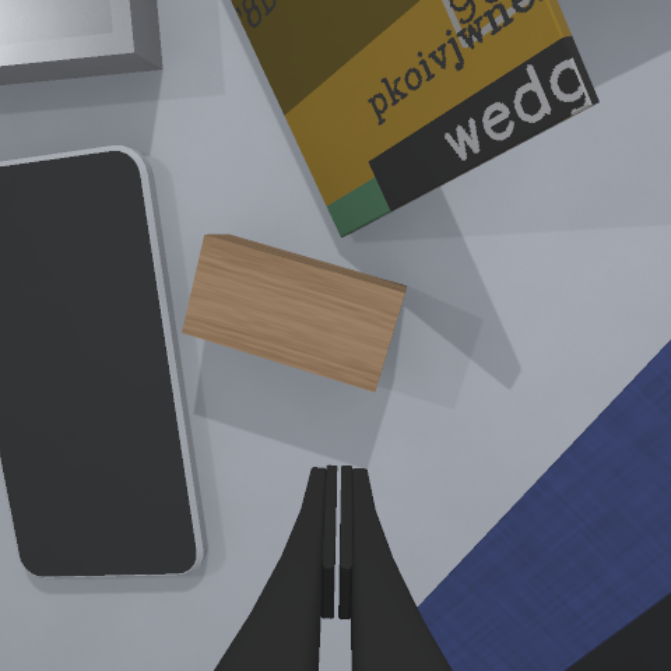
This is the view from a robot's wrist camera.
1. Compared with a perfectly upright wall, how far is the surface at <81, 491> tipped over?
90 deg.
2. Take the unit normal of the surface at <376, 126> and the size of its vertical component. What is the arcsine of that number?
53 deg.
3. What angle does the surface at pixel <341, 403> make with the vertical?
90 deg.
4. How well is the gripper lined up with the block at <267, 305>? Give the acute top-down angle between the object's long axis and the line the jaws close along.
14 deg.
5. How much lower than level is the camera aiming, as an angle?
78 deg.
